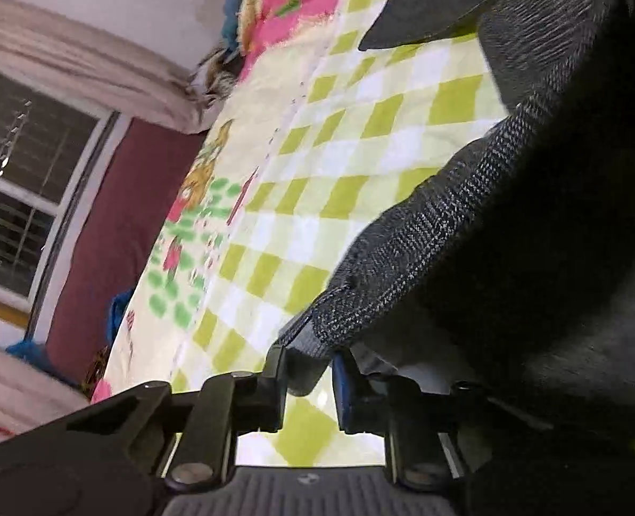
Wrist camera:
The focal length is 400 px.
| depth separation the spot at pixel x=16, y=449 to the spot at pixel x=102, y=310 | 1.86 m |
| Euclidean distance the spot at pixel x=16, y=449 to the spot at pixel x=28, y=362 | 2.42 m |
| depth reading for the spot at pixel x=112, y=112 | 1.95 m |
| the spot at pixel x=38, y=294 z distance from camera | 1.91 m |
